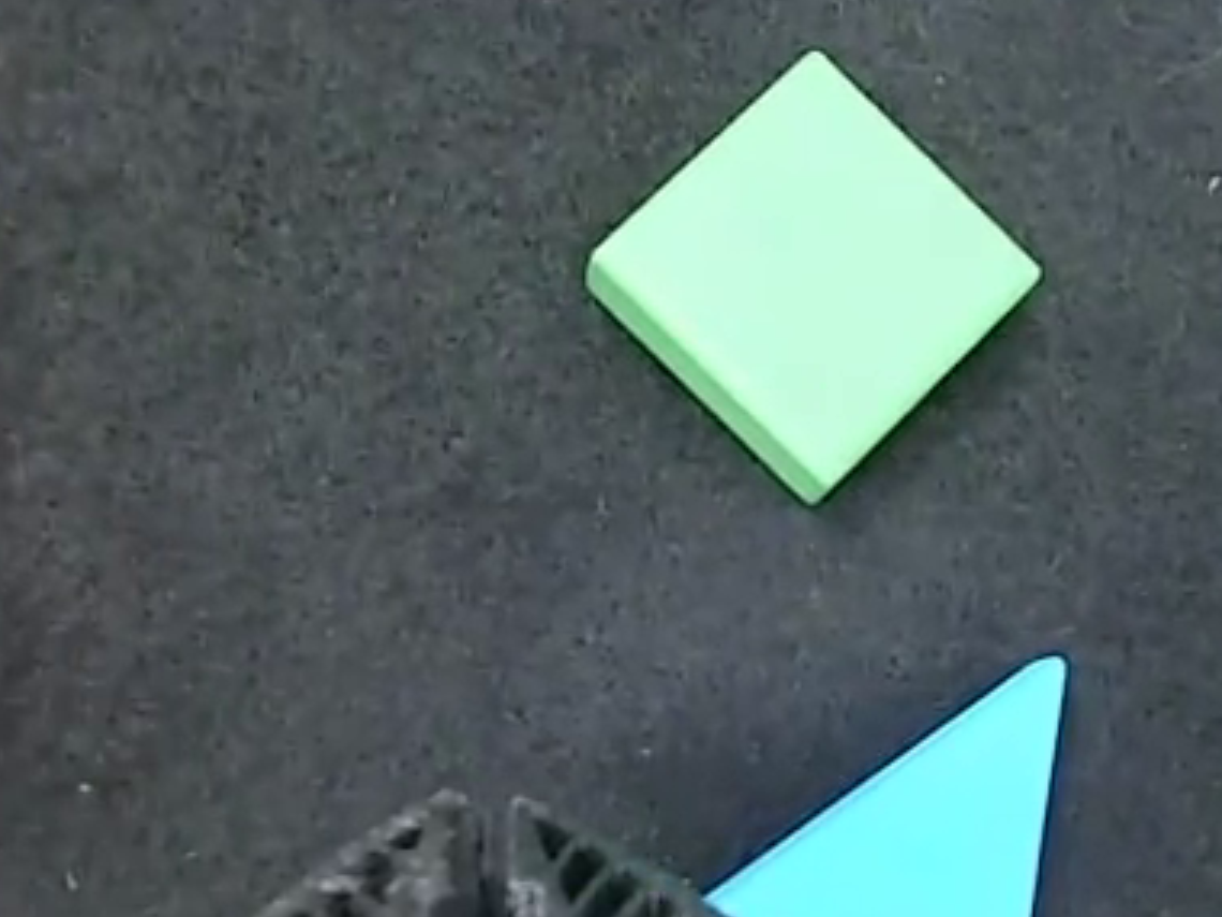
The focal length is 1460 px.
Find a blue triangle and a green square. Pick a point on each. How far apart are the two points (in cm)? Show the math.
Blue triangle: at (918, 867), depth ≈ 15.0 cm
Green square: at (808, 271), depth ≈ 15.7 cm
Offset in the image plane ≈ 6.4 cm
Depth offset = 15.7 - 15.0 = 0.7 cm
Straight-line distance = √(offset in the image plane² + depth offset²) = √(6.4² + 0.7²) = 6.4 cm
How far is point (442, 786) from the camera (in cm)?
15.3
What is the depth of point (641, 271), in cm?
15.5
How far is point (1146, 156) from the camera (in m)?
0.175
